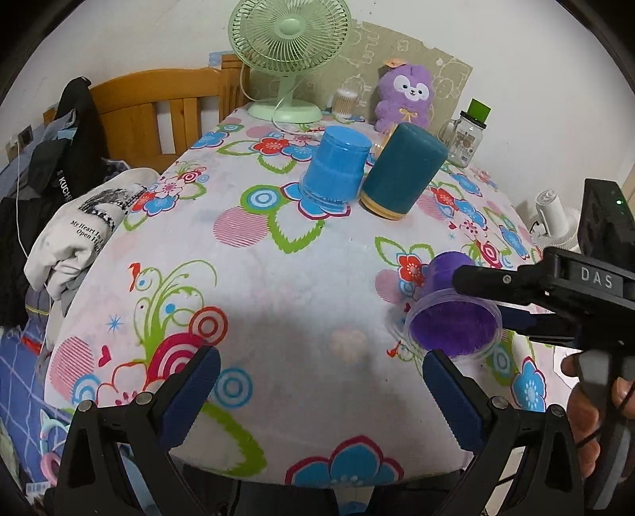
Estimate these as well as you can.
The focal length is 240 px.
Say whether the purple plush toy near 405,99 sits closer to the lens than the worktop near 278,310 does. Yes or no?
No
How far off is the wooden chair near 159,107 from whoever took this picture? Give it in millimetres. Reply in plain English.
Judging by eye, the wooden chair near 159,107 is 483 millimetres from the camera.
Roughly how far is the wooden chair near 159,107 from the teal cup near 401,171 in the actual scene? Give it in millimetres. Reply in plain English.
Going straight from the wooden chair near 159,107 to the teal cup near 401,171 covers 743 millimetres.
Check whether the distance from the camera to the teal cup near 401,171 is below 430 millimetres. Yes or no?
Yes
Determine the distance from the blue cup near 337,171 to the purple plush toy near 405,99. Give it in millimetres. Reply in plain English.
Straight-line distance, the blue cup near 337,171 to the purple plush toy near 405,99: 393 millimetres.
